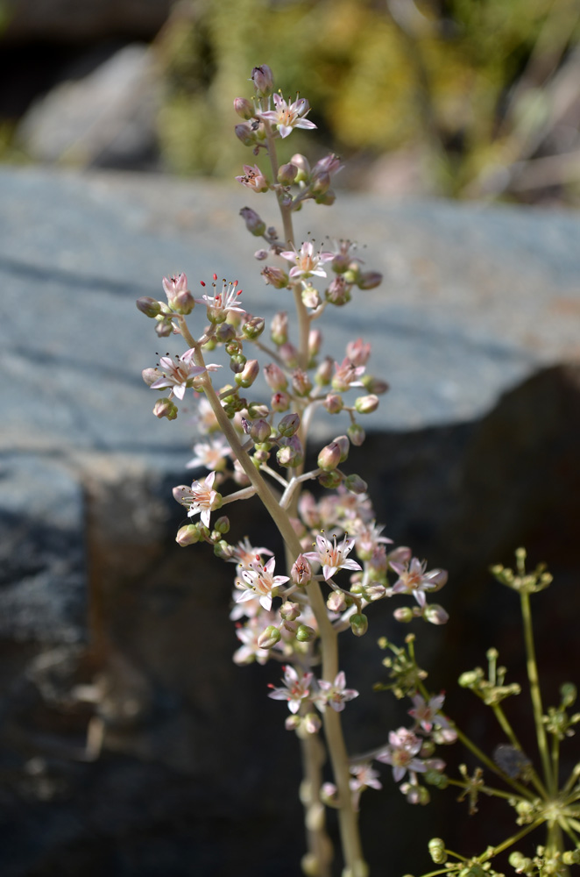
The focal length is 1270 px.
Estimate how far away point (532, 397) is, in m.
0.403
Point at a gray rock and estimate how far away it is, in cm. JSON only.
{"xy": [98, 115], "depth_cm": 99.9}
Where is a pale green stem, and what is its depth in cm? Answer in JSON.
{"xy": [535, 695], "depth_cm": 27.8}
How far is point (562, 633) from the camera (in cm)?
45.2
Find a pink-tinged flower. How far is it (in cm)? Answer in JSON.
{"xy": [178, 374], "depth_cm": 23.2}
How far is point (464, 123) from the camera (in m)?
0.849
